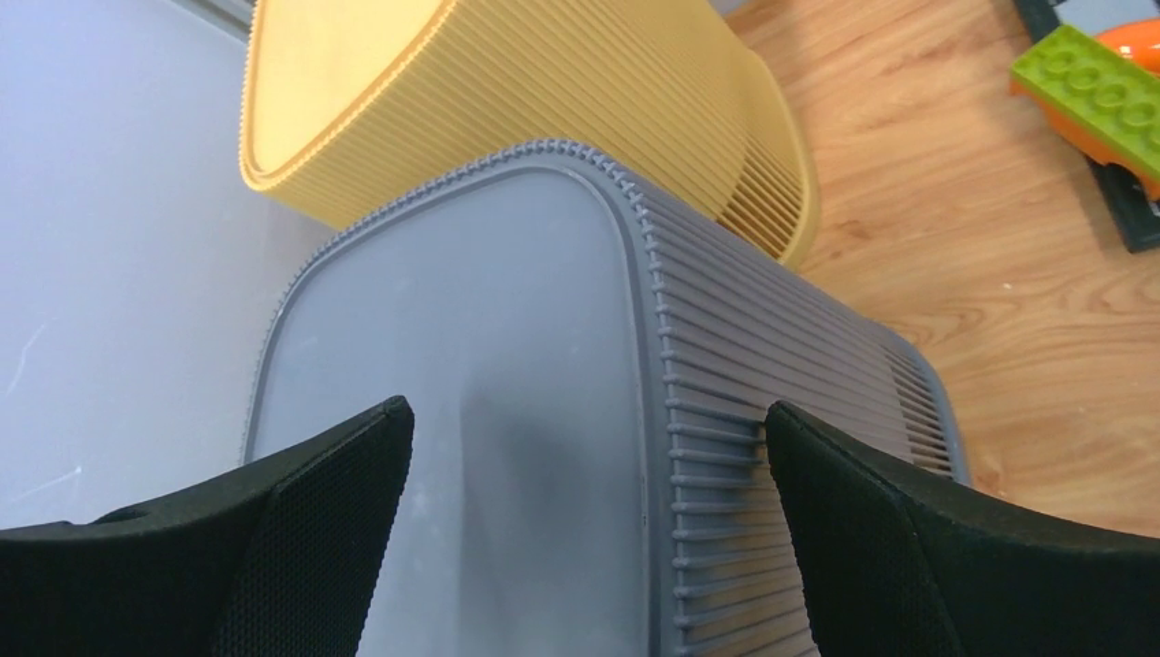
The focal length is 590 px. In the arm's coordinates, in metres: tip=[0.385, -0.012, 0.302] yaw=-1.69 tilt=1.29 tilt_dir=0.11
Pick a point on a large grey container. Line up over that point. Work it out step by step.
Large grey container: pixel (590, 336)
Going straight down, the gripper lands at: (587, 408)
Gap right in the image ≈ 0.009 m
Gap up in the image ≈ 0.013 m
Image right, in the arm's axes = (cos(yaw), sin(yaw)) = (cos(-1.69), sin(-1.69)) = (-0.119, -0.993)
Image up, in the arm's axes = (-sin(yaw), cos(yaw)) = (0.993, -0.119)
Move = gap right × image right + gap up × image up = 0.009 × (-0.119, -0.993) + 0.013 × (0.993, -0.119) = (0.012, -0.010) m
Goal = tip + move = (0.385, -0.012) + (0.012, -0.010) = (0.397, -0.022) m
Distance to move = √(0.012² + (-0.010)²) = 0.016 m
Lined up before moving (within 0.02 m)? 0.016 < 0.02, so yes
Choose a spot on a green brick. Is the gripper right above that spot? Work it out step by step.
Green brick: pixel (1073, 74)
Going straight down, the gripper lands at: (587, 408)
Gap right in the image ≈ 0.137 m
Gap up in the image ≈ 0.199 m
Image right, in the arm's axes = (cos(yaw), sin(yaw)) = (cos(-1.69), sin(-1.69)) = (-0.119, -0.993)
Image up, in the arm's axes = (-sin(yaw), cos(yaw)) = (0.993, -0.119)
Move = gap right × image right + gap up × image up = 0.137 × (-0.119, -0.993) + 0.199 × (0.993, -0.119) = (0.181, -0.160) m
Goal = tip + move = (0.385, -0.012) + (0.181, -0.160) = (0.566, -0.172) m
Distance to move = √(0.181² + (-0.160)²) = 0.242 m
Lined up (within 0.02 m)? 0.242 ≥ 0.02, so no
